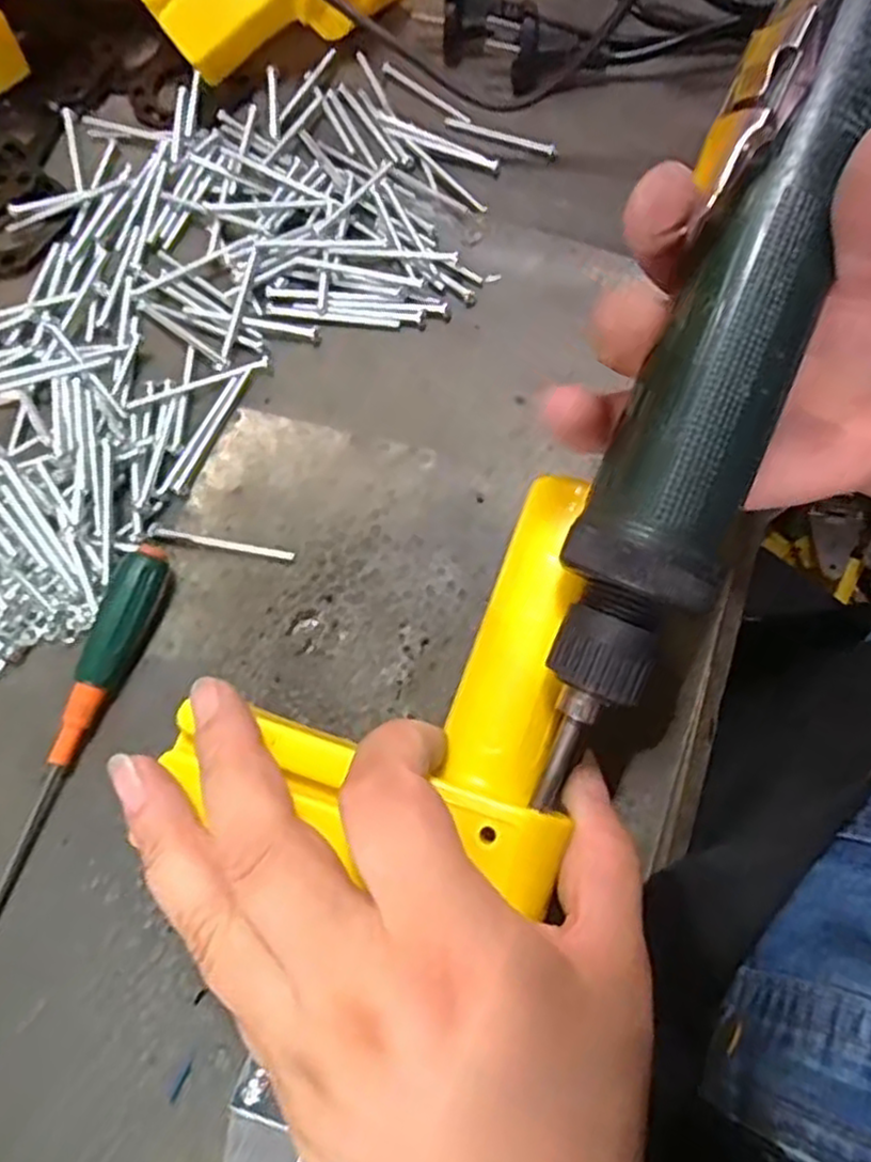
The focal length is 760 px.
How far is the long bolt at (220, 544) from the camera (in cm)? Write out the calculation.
Edges: (146, 534), (294, 559)
Actual size: about 5.5 cm
Size in the image = sqrt((294 - 146)^2 + (559 - 534)^2) = 150 px
Depth = focal length * actual size / size in the image = 760 * 5.5 / 150 = 27.9 cm
